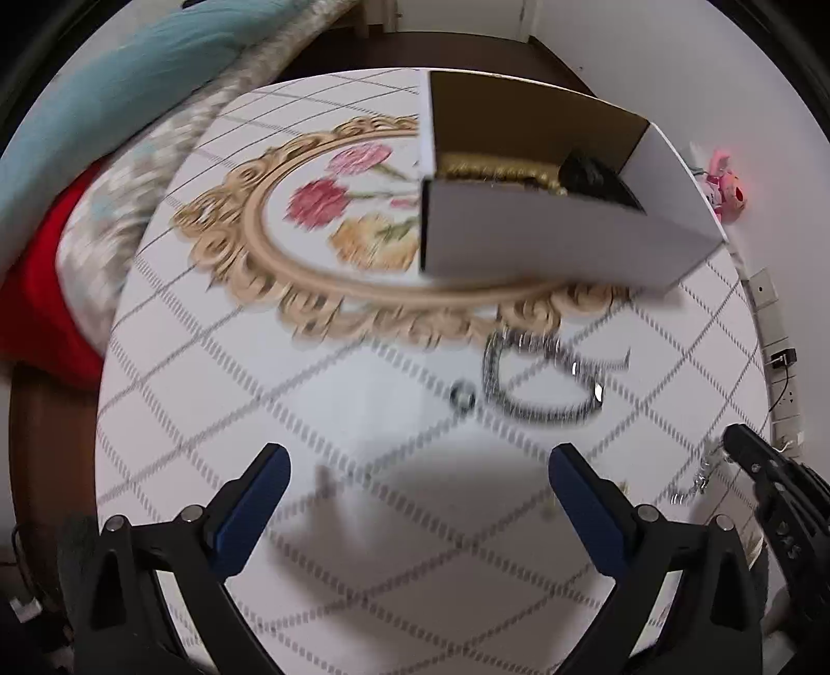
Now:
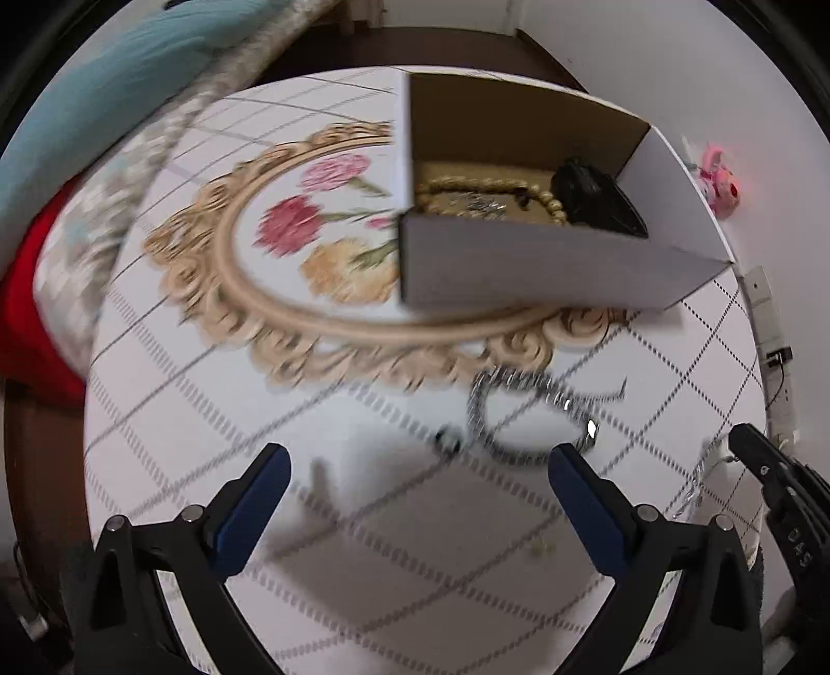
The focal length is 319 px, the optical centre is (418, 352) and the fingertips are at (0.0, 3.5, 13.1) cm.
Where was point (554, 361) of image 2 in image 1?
[562, 328]
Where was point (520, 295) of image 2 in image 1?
[530, 266]
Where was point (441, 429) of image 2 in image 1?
[456, 385]
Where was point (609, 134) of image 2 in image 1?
[611, 133]
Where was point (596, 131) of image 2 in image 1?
[599, 129]
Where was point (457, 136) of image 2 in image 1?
[473, 129]
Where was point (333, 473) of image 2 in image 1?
[351, 425]
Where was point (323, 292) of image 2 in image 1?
[349, 260]
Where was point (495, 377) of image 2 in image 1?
[507, 338]
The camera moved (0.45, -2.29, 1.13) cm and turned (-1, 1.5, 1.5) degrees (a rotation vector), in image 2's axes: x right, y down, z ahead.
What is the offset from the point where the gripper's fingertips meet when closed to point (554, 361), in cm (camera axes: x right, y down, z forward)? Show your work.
In image 1: (562, 328)
Lens distortion: small
Corrected for the turn = (562, 328) rotated by (1, -1.5, -1.5) degrees = (552, 319)
Disparity in y = 319 − 361 = -42 px
Pixels from centre = 319 − 352 = -33 px
Depth = (focal length × move down − pixels from centre × move ahead) / disparity = (319 × (-2.29) − (-33) × 1.13) / (-42) = (-730.51 − (-37.29)) / (-42) = -693.22 / (-42) = 16.5 cm
Right of the camera ≈ 7.6 cm
Down from the camera ≈ 0.5 cm
From the fingertips = (right, down, depth) − fingertips = (7.6, 0.5, 16.5) − (0.0, 3.5, 13.1) = (7.6, -3.0, 3.4) cm
Between the fingers? no
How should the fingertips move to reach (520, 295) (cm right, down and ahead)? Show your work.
In image 1: (530, 266)
Lens distortion: too large to triangulate
Depth ≈ 15.1 cm
Right of the camera ≈ 5.1 cm
Down from the camera ≈ -2.8 cm
From the fingertips = (right, down, depth) − fingertips = (5.1, -2.8, 15.1) − (0.0, 3.5, 13.1) = (5.1, -6.3, 2.0) cm
Between the fingers? no
